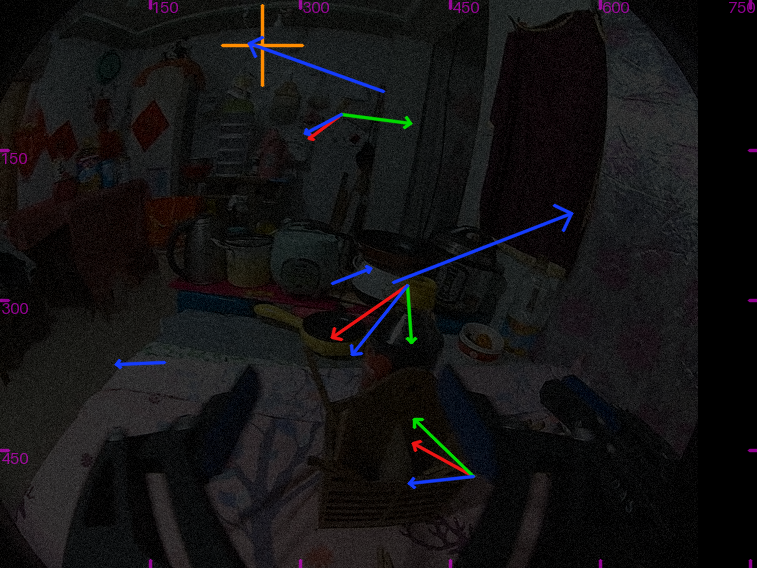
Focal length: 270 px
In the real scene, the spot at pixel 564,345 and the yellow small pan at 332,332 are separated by 24 in, point to point.
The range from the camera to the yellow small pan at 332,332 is 23 in.
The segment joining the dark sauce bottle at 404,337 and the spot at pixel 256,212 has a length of 75 in.
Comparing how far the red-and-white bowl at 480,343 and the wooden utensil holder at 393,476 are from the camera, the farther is the red-and-white bowl.
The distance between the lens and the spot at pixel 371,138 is 75 in.
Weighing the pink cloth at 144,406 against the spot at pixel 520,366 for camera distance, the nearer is the pink cloth at 144,406.
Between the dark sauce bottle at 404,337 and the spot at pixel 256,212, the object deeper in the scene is the spot at pixel 256,212.
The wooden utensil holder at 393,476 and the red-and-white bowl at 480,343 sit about 20 in from each other.
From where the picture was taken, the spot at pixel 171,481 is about 2 in away.
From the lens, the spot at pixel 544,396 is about 5 in away.
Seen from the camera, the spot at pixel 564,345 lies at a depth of 21 in.
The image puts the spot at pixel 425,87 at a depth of 63 in.
